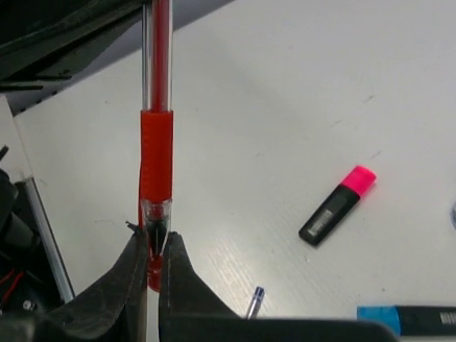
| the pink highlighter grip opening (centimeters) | 2.7 |
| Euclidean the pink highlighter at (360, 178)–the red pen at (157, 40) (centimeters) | 38.2 |
